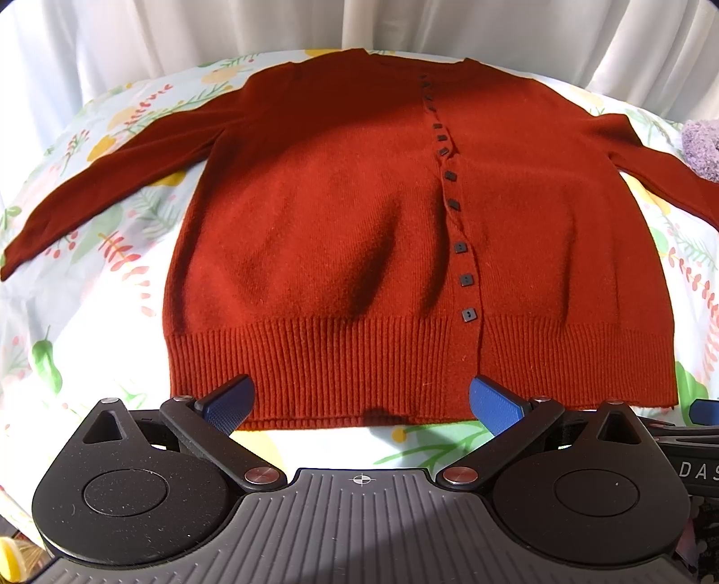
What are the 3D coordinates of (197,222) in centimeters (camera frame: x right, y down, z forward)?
(-14.3, -6.6, 26.1)

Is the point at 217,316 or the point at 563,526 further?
the point at 217,316

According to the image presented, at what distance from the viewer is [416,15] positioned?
1.324 feet

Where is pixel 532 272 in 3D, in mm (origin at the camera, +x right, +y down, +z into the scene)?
(130, -20, 234)

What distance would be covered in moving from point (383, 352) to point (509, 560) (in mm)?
175

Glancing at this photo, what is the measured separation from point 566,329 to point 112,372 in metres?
0.35

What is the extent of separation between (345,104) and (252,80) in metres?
0.15

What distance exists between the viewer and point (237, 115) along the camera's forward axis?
341mm

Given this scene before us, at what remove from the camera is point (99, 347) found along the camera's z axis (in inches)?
8.35

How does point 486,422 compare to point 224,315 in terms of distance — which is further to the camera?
point 224,315

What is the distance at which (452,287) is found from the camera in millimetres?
233

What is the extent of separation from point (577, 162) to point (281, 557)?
42.3 centimetres

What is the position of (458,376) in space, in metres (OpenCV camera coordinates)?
(0.061, 0.050, 0.204)

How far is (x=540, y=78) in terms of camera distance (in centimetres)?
40.3

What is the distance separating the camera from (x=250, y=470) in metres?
0.06

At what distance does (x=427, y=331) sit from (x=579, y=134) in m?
0.35

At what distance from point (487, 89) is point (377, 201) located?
11.81 inches

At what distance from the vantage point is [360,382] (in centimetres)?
20.4

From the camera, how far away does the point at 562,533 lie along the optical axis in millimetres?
40

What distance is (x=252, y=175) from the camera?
0.950 feet

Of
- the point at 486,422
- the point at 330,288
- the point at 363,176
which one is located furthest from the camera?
the point at 363,176

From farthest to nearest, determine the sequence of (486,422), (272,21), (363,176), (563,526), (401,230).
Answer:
(272,21) → (363,176) → (401,230) → (486,422) → (563,526)

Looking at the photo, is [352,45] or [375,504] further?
[352,45]
